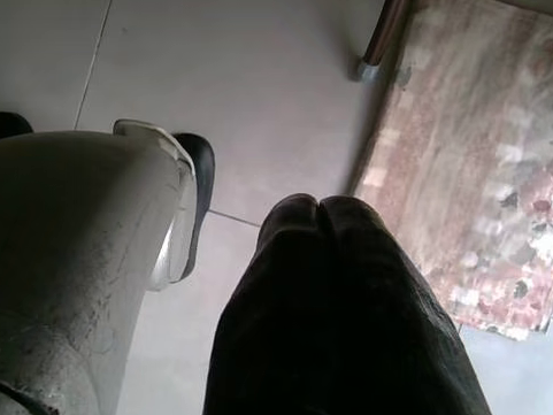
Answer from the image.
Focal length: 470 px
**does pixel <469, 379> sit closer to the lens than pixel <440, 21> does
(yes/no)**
yes

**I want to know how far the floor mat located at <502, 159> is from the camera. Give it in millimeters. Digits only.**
636

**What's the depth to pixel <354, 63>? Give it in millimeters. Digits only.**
614

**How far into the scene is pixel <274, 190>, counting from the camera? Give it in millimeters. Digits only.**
634

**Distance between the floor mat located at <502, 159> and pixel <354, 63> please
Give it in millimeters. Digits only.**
243

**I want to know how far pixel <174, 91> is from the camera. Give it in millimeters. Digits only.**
608

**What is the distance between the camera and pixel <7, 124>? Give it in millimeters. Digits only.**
593

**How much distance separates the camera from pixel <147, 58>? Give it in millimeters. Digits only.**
599

